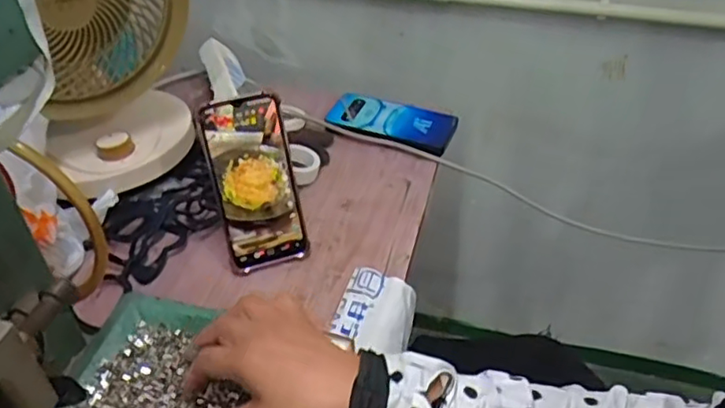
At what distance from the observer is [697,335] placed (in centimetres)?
127.7

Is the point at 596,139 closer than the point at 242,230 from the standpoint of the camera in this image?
No

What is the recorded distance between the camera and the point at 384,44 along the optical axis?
40.82 inches

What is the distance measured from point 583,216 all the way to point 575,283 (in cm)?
16.9

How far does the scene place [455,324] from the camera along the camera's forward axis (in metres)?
1.45

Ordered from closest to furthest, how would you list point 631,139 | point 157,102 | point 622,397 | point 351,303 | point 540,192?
point 622,397 → point 351,303 → point 157,102 → point 631,139 → point 540,192

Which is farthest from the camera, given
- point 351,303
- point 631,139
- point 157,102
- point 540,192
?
point 540,192

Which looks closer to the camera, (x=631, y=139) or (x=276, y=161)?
(x=276, y=161)

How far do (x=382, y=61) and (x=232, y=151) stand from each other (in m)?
0.57

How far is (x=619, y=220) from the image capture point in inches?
43.94

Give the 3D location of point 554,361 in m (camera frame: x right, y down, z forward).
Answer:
(0.439, 0.362, 1.405)

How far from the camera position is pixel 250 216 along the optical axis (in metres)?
0.60

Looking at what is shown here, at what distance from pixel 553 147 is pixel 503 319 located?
1.499 ft

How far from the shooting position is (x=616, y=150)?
1046mm

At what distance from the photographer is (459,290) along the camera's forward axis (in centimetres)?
131.9

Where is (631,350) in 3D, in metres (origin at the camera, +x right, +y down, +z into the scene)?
(0.600, 0.326, 1.368)

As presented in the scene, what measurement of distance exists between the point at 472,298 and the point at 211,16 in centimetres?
77.7

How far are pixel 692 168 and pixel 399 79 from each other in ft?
1.69

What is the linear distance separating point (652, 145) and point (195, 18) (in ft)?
2.61

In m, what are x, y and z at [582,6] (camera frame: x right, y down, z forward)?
(0.312, -0.279, 0.867)

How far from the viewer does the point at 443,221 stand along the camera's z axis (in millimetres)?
1160

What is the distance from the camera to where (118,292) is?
23.31 inches

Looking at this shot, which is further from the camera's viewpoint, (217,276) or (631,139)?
(631,139)
